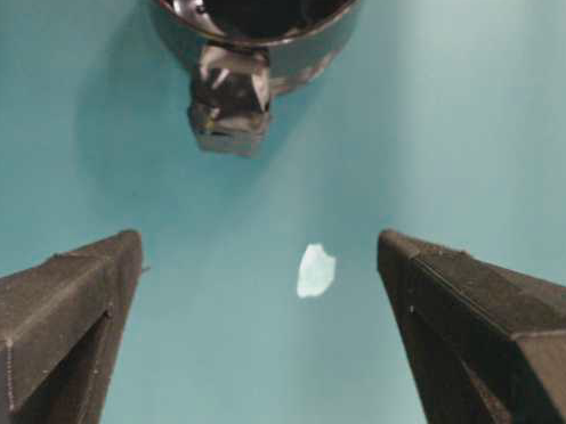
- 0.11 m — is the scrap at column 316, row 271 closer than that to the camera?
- No.
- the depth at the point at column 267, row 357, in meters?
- 0.249 m.
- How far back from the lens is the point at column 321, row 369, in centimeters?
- 24.9 cm.
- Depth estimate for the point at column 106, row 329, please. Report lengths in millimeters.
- 141 mm.
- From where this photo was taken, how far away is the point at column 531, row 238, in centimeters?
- 25.7 cm.
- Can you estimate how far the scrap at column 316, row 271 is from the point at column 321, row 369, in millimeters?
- 34 mm.
